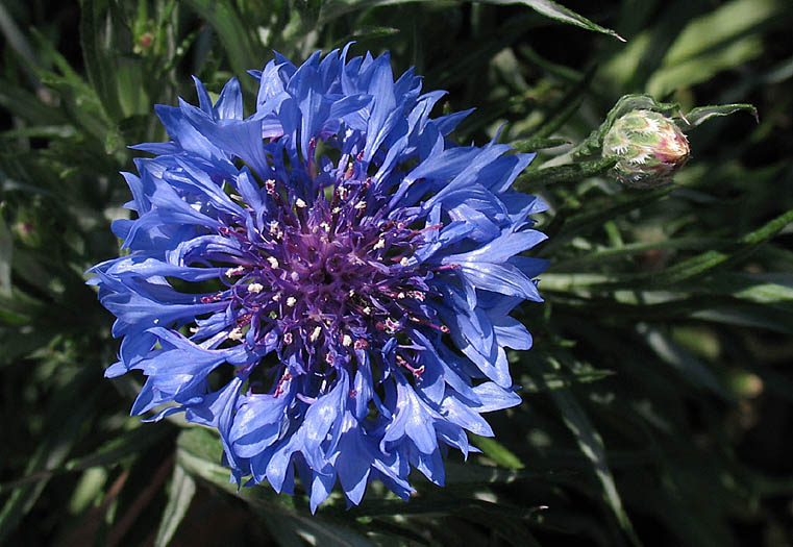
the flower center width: 19 millimetres
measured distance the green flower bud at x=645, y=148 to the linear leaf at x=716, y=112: 8 millimetres
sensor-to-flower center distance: 130 millimetres
